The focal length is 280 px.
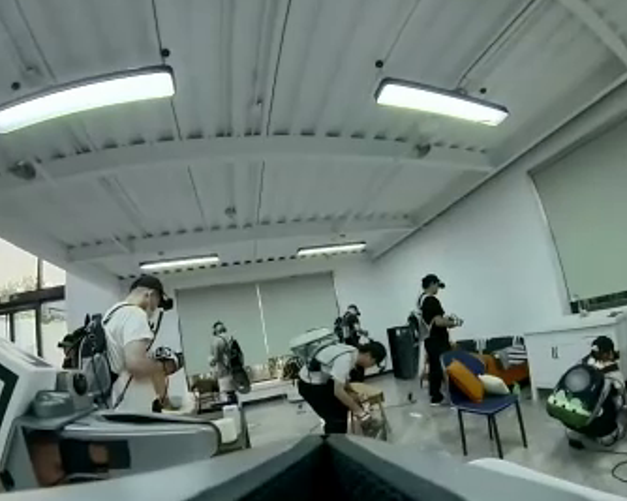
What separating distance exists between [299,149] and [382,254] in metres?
3.704

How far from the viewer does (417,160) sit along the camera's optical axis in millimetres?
2671

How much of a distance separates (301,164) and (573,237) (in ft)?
9.588

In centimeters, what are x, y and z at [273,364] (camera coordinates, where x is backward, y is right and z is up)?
(-429.3, -66.5, -182.1)

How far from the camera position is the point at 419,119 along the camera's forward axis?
2.393 metres

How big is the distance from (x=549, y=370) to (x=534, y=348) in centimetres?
26.8

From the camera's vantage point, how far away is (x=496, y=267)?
323.0cm

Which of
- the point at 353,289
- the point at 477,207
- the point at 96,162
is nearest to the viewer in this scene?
the point at 96,162

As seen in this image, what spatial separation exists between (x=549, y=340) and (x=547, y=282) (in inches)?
31.08

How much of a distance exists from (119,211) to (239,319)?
2417mm

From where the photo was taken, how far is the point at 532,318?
8.886ft

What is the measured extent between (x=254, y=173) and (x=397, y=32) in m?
1.777

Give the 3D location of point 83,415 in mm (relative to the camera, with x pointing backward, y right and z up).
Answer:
(-161, -178, -118)

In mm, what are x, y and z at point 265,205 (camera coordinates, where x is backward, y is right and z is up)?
(-3476, -584, 554)

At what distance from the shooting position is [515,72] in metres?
1.843

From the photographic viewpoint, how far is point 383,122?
7.906 ft

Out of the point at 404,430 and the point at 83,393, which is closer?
the point at 83,393

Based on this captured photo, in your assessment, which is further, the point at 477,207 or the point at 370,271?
the point at 370,271

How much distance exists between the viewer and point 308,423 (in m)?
3.194

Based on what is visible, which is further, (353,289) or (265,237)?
(353,289)

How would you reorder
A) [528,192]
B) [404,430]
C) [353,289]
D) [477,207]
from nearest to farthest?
[404,430], [528,192], [477,207], [353,289]

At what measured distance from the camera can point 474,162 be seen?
287.8cm

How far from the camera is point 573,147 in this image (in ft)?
7.321
